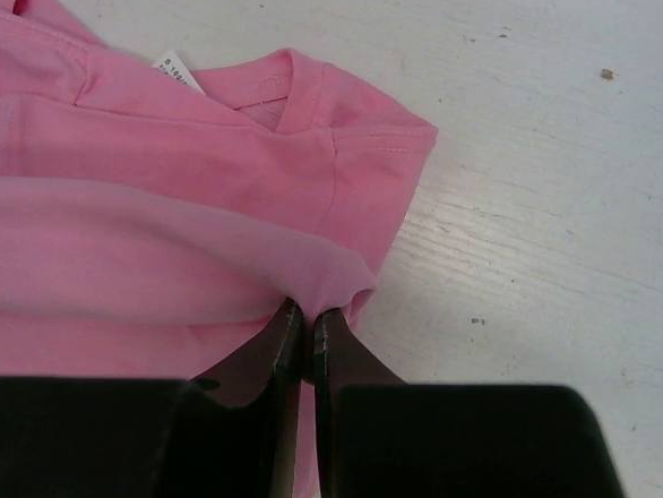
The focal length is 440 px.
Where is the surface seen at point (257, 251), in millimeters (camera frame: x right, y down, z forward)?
(-28, 1, 168)

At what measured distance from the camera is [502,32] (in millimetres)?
227

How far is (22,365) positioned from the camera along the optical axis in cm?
22.2

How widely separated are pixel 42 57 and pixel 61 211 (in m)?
0.10

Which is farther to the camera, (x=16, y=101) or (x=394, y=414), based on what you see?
(x=16, y=101)

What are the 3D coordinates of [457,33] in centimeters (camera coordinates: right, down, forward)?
(6.5, -11.1, 22.8)

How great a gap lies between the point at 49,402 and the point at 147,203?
16.4 cm

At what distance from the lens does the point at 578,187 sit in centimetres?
22.5

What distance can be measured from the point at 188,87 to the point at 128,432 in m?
0.22

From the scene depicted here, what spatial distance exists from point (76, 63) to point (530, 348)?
10.85 inches

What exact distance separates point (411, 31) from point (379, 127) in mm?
61

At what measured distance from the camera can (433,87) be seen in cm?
22.9

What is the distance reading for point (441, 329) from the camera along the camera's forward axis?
230mm

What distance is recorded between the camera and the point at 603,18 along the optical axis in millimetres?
223

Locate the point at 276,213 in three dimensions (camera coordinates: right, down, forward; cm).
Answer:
(-2.7, -1.8, 21.9)

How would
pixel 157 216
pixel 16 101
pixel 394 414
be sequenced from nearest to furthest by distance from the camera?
pixel 394 414, pixel 157 216, pixel 16 101

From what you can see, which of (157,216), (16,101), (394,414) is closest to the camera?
(394,414)

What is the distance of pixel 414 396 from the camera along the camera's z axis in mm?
33

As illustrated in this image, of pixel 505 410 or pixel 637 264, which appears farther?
pixel 637 264

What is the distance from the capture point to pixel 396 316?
0.761ft

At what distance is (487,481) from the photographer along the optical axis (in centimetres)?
2.9

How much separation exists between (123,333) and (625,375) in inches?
9.91

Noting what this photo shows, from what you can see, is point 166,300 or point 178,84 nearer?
point 166,300
